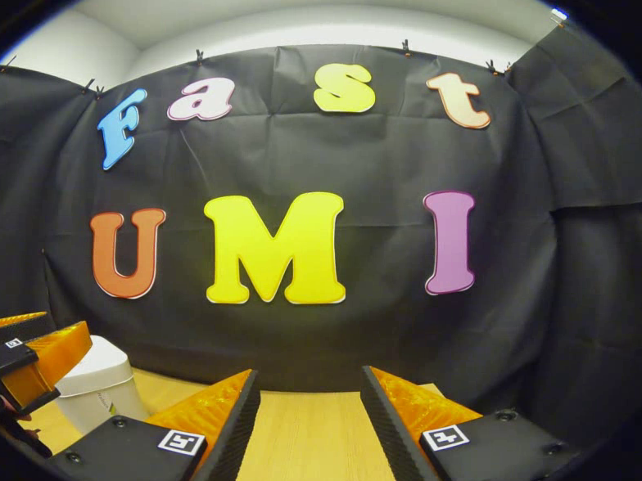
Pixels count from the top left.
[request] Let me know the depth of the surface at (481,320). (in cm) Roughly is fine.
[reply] 65 centimeters.
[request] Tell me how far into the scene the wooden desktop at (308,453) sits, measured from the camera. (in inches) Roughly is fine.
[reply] 15 inches.
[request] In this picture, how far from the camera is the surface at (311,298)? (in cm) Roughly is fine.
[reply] 63 centimeters.
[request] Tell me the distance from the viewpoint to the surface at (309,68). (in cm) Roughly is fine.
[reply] 70 centimeters.
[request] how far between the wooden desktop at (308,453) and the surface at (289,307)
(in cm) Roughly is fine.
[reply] 42 centimeters.
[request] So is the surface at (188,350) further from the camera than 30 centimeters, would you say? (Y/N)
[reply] Y.
